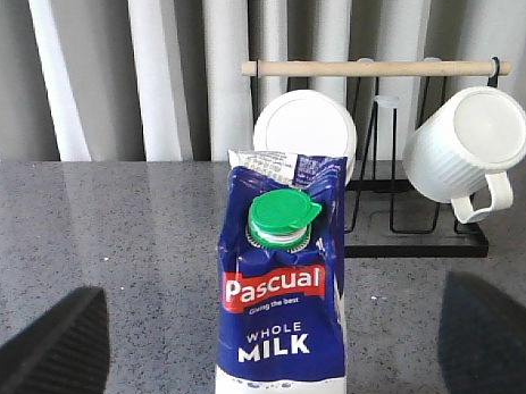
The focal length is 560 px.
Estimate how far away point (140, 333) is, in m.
0.451
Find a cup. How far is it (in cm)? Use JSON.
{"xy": [461, 152], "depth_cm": 44.9}
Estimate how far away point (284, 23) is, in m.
0.596
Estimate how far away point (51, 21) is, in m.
0.602
